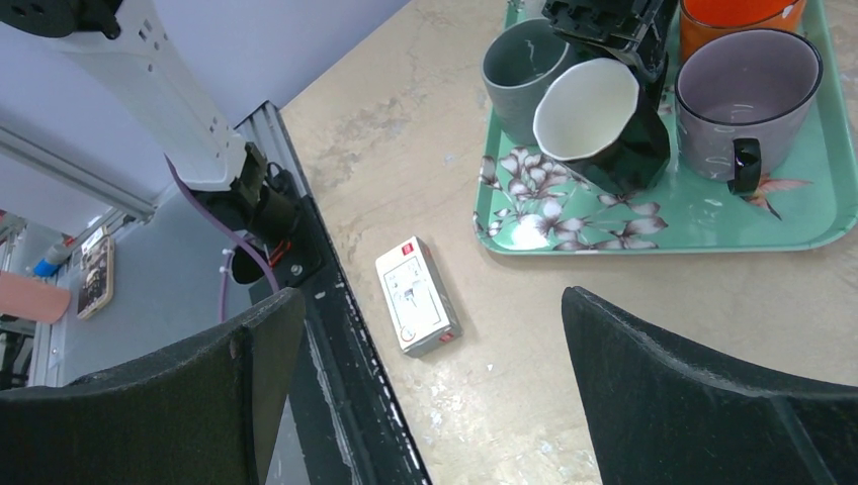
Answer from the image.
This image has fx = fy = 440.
Query: How far from the camera would you say the green floral tray located at [708, 216] is (cm)? A rough figure will do.
Result: 37
Query: In which lateral direction, left or right, does the grey mug located at [516, 66] sit relative to the gripper?
Result: right
Query: How far is the black mug located at [636, 152] from the end effector fingertips (cm)? A rough figure will do.
Result: 25
Query: Is the purple mug located at [744, 85] on the gripper's right or left side?
Result: right
Query: Do I correct left or right to get aligned with the green floral tray located at [708, 216]?
Result: right
Query: what is distance of the grey mug located at [516, 66] to the camera
In cm, please. A rough figure will do.
Result: 48
